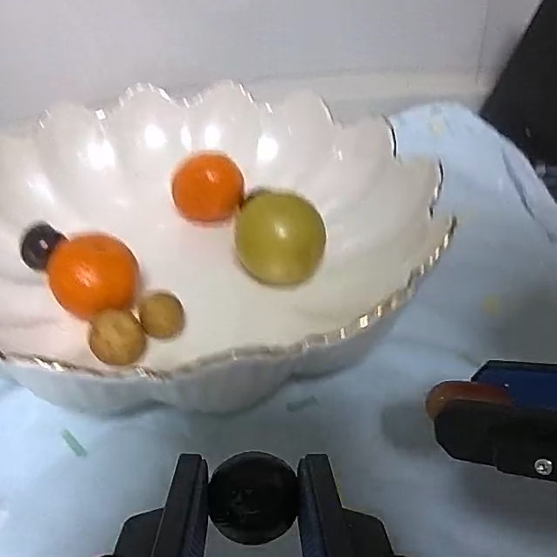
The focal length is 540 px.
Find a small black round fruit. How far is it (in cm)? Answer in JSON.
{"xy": [254, 496], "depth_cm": 11.7}
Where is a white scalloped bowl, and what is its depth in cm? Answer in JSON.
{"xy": [351, 343], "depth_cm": 19.6}
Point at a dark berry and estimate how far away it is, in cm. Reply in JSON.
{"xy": [38, 247], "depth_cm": 29.2}
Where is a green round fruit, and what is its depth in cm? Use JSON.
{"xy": [281, 238], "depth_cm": 26.5}
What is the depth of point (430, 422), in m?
0.23
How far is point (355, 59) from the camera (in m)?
0.43
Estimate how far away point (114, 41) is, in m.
0.34
